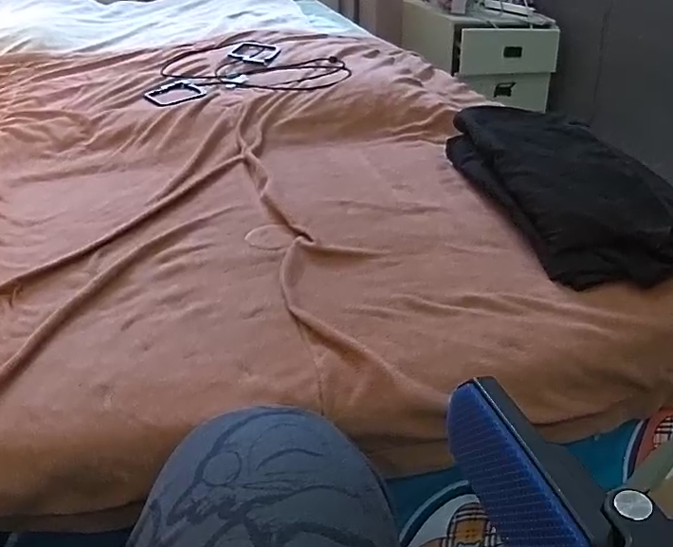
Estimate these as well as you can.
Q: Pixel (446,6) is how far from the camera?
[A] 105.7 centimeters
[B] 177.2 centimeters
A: B
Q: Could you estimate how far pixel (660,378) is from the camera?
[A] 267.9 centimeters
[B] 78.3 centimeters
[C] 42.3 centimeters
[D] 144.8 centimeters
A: C
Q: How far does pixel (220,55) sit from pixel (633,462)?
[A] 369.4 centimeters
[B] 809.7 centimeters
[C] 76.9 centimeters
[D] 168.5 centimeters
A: C
